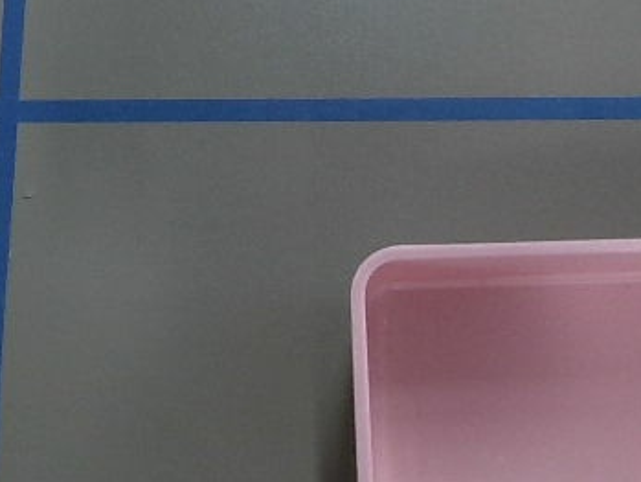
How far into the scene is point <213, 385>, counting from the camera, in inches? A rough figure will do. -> approximately 15 inches
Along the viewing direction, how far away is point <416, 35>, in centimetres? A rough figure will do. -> approximately 38 centimetres
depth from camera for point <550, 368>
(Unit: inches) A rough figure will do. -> approximately 15 inches
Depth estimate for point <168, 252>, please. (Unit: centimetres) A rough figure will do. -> approximately 38 centimetres
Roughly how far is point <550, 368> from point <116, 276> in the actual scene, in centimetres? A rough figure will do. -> approximately 19 centimetres
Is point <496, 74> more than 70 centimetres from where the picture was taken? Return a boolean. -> false
